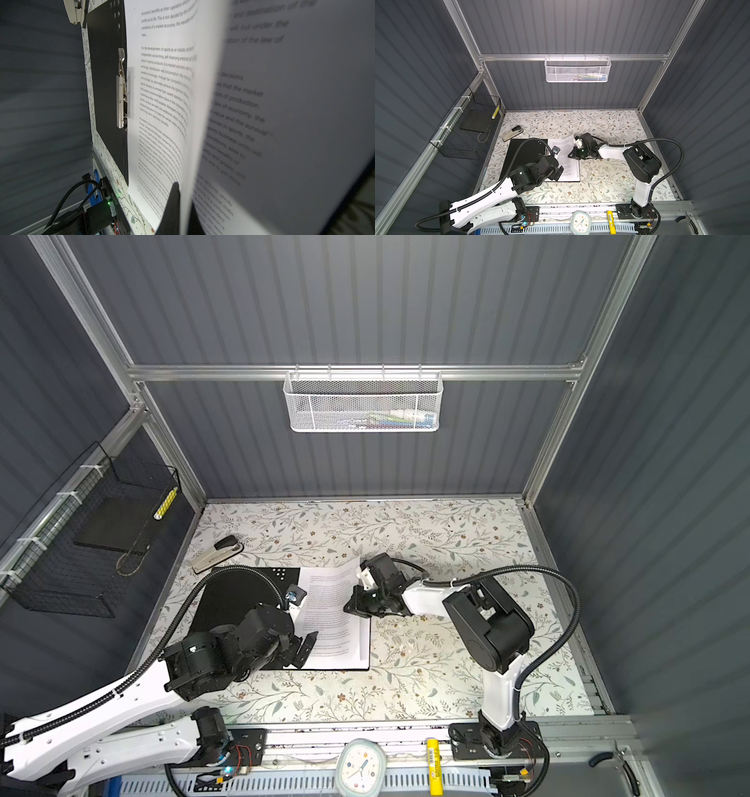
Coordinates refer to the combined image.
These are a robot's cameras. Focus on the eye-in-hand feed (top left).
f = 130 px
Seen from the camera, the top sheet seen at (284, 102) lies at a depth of 7 cm.
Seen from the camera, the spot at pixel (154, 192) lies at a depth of 18 cm.
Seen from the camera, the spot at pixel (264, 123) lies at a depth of 7 cm.
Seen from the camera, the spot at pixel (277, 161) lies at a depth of 7 cm.
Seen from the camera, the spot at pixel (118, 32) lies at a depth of 21 cm.
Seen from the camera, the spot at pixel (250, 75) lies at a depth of 8 cm.
